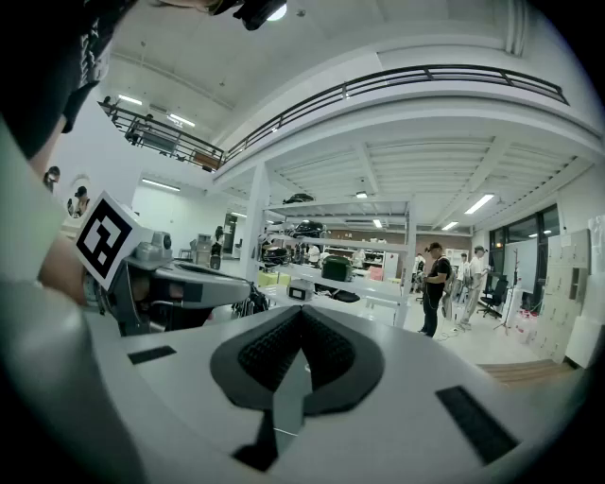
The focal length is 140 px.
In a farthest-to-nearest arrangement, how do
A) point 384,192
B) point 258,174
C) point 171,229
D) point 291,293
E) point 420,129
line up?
1. point 171,229
2. point 384,192
3. point 258,174
4. point 291,293
5. point 420,129

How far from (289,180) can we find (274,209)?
156.9cm

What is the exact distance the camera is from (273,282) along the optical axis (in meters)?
2.900

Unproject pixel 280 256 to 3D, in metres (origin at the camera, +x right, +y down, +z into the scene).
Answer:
(-0.315, 0.270, 1.943)

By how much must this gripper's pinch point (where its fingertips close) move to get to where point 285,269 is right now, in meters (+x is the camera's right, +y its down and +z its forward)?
(-0.202, 0.347, 1.602)

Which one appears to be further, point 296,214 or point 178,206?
point 178,206

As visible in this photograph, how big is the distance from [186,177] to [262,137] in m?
2.676

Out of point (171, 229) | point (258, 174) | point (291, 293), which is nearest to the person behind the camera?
point (291, 293)

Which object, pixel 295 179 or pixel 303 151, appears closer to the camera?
pixel 303 151

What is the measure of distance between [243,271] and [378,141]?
279.2 centimetres

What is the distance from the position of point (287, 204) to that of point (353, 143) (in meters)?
1.084

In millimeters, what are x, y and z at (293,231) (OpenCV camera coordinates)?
(-110, -68, 1627)

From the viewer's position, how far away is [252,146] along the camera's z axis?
2258 mm

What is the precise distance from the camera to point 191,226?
4.368m

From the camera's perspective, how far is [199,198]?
444.5 cm

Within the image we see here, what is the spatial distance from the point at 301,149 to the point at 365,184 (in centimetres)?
176.0

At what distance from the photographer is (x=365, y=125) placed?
1149 millimetres

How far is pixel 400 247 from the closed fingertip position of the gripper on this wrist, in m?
1.129

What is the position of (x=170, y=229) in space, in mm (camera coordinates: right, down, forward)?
(-4573, -270, 3891)

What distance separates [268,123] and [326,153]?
1.622 metres

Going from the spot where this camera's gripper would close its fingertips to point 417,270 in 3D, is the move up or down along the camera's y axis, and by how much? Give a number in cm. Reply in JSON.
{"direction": "down", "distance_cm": 97.0}

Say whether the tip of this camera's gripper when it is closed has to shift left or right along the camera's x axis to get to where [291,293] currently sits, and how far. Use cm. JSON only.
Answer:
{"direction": "left", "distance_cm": 13.7}

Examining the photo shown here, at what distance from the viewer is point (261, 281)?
299.5 centimetres

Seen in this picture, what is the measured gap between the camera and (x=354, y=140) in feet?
4.537

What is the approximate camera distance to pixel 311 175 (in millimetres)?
2880

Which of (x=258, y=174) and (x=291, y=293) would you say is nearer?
(x=291, y=293)

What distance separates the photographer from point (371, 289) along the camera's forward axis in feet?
3.608
